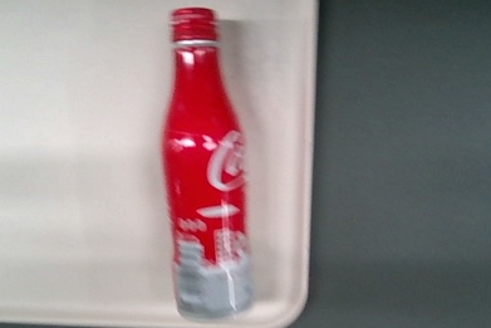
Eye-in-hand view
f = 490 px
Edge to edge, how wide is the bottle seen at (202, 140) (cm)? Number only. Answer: 4.9
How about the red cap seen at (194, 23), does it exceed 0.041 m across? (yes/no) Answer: No
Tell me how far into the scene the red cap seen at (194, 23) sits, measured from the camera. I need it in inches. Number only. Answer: 11.2
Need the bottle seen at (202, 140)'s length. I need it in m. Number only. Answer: 0.190
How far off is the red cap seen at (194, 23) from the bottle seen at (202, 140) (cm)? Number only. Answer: 6.9
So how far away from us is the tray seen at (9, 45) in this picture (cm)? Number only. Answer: 32.6
